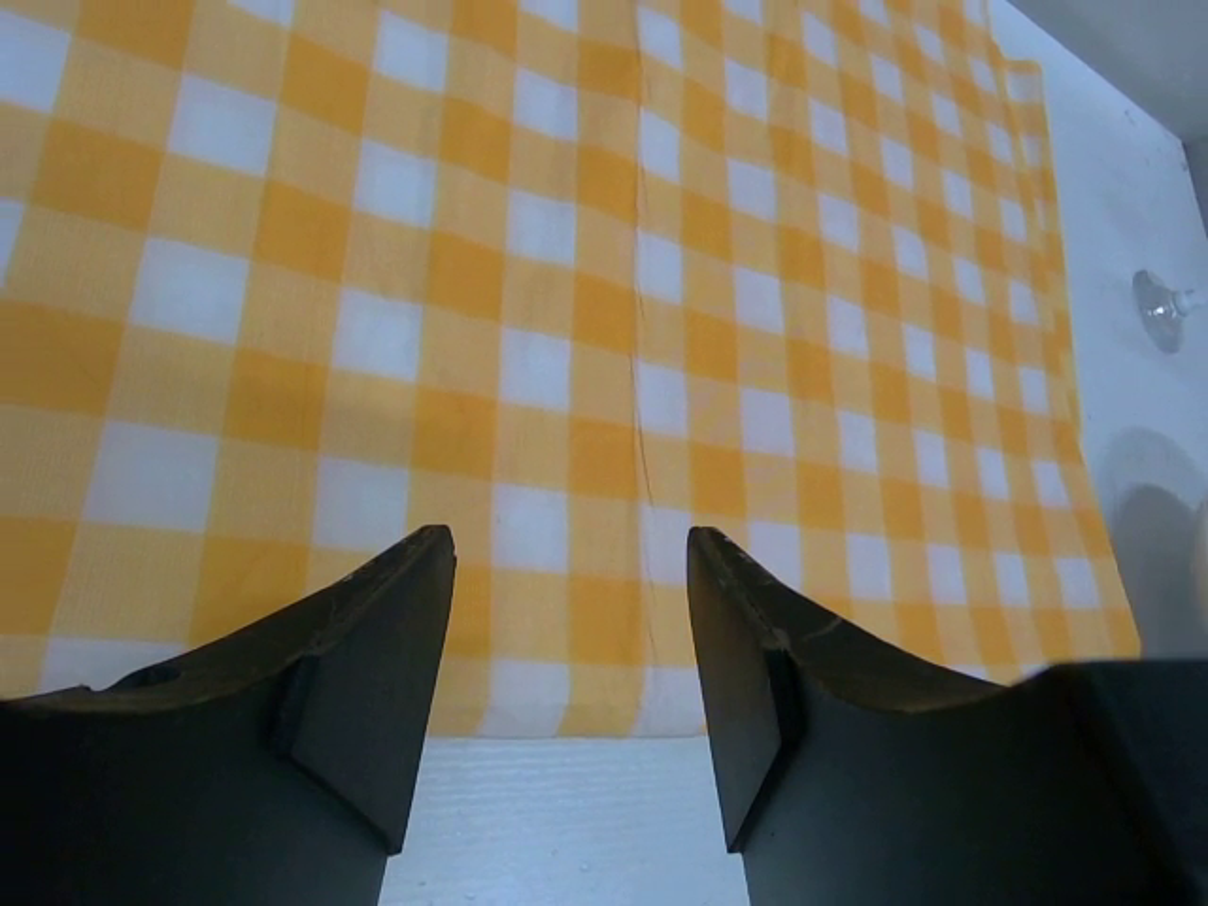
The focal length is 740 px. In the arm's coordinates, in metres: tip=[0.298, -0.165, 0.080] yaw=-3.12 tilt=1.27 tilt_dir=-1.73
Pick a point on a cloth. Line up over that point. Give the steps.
Cloth: at (569, 282)
Where the gripper would land: (464, 591)
Error right in the image ≈ 0.030 m
Error up in the image ≈ 0.107 m
Image right, in the arm's axes = (cos(yaw), sin(yaw)) = (cos(-3.12), sin(-3.12)) = (-1.000, -0.022)
Image up, in the arm's axes = (-sin(yaw), cos(yaw)) = (0.022, -1.000)
Move = error right * image right + error up * image up = 0.030 * (-1.000, -0.022) + 0.107 * (0.022, -1.000) = (-0.028, -0.108) m
Target = tip + move = (0.298, -0.165) + (-0.028, -0.108) = (0.270, -0.273) m
Distance to move = sqrt((-0.028)^2 + (-0.108)^2) = 0.112 m
Lined up to begin with (within 0.02 m)? 0.112 >= 0.02, so no
